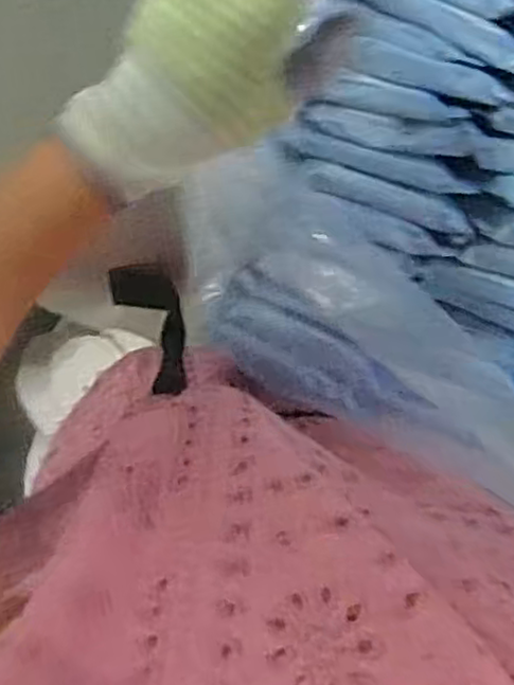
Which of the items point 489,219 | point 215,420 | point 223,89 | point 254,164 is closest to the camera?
point 223,89

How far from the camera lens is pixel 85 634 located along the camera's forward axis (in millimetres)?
231

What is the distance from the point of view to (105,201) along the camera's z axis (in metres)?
0.324

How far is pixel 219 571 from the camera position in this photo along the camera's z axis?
273 millimetres

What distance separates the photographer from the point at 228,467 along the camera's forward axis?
30.8 cm

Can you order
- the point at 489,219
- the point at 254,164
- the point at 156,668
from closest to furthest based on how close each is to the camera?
the point at 156,668 → the point at 254,164 → the point at 489,219

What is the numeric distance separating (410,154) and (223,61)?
201 millimetres

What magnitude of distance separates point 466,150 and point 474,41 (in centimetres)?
7.0

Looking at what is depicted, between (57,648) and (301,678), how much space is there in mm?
78

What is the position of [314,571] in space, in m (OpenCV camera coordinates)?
(0.020, 0.075, 0.275)

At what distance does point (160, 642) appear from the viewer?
0.250m

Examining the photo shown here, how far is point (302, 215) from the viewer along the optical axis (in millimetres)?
453

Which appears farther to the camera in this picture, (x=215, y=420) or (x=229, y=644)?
(x=215, y=420)

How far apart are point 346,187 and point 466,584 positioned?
0.786ft

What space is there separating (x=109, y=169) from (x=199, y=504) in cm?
14.5

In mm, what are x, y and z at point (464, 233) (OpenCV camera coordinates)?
(134, -74, 467)

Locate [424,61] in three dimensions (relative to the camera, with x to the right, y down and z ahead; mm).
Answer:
(107, -179, 434)

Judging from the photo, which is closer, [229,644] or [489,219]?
[229,644]

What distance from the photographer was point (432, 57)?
0.434 metres

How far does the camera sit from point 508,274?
1.627 ft

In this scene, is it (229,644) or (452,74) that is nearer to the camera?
(229,644)

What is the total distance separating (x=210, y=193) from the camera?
0.420 meters

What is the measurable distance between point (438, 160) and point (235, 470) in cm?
25.6
